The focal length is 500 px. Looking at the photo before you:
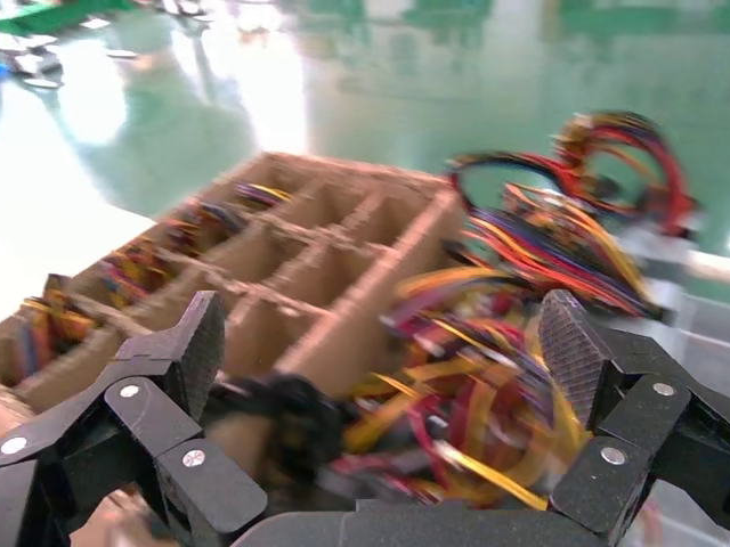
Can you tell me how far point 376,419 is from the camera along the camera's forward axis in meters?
0.32

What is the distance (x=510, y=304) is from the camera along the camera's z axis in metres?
0.38

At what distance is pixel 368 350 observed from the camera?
397mm

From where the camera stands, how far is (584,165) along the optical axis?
46.2 cm

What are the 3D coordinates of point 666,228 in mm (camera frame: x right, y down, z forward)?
(264, -39, 442)

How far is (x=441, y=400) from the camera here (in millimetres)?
305

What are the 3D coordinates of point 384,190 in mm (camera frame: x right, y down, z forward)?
(21, -91, 548)

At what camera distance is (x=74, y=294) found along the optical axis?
1.438ft

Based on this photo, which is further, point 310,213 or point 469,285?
point 310,213

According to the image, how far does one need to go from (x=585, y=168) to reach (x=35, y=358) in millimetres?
503

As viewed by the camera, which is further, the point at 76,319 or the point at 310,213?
the point at 310,213

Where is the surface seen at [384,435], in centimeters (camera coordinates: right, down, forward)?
(1.2, 10.2, 31.2)

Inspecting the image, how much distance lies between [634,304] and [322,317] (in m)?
0.23

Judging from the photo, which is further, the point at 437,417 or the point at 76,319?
the point at 76,319

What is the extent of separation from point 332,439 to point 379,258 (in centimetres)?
19.5

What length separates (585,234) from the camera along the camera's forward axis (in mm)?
371

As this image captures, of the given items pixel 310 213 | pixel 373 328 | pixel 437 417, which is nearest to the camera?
pixel 437 417

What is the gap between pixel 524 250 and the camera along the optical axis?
0.38 metres

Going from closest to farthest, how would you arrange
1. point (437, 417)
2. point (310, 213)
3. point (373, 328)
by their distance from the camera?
point (437, 417) → point (373, 328) → point (310, 213)

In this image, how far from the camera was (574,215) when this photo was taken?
1.257 ft

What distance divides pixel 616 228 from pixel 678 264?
65 millimetres

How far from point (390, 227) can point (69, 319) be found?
0.33 metres

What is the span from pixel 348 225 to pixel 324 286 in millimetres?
68
